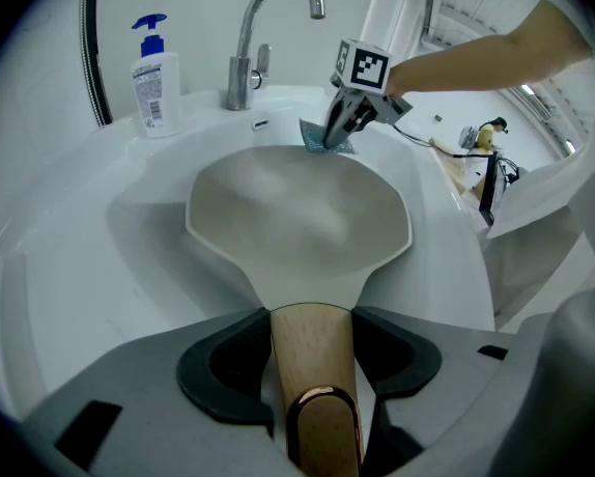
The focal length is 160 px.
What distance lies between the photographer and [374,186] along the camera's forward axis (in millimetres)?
243

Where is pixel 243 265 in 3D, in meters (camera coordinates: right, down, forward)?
(-0.044, 0.022, 0.124)

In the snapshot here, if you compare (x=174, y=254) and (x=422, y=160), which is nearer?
(x=174, y=254)

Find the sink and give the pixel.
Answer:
(96,258)

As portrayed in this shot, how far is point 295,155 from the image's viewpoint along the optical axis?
30.1cm

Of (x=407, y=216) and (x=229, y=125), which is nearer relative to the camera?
(x=407, y=216)

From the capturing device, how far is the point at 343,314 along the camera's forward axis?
0.092 metres

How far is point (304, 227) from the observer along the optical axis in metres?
0.260

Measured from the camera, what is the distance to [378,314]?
72 mm

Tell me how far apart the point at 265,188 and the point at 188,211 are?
0.572ft

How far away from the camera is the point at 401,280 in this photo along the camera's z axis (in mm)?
141

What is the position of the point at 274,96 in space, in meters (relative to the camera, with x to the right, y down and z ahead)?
(-0.071, -0.394, 0.344)

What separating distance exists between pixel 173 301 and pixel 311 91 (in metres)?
0.707

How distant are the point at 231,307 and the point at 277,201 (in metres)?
0.196

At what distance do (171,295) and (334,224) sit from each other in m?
0.248

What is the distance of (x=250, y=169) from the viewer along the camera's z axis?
0.920 feet

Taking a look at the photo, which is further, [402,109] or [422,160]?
[422,160]

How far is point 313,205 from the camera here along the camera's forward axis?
0.282 meters
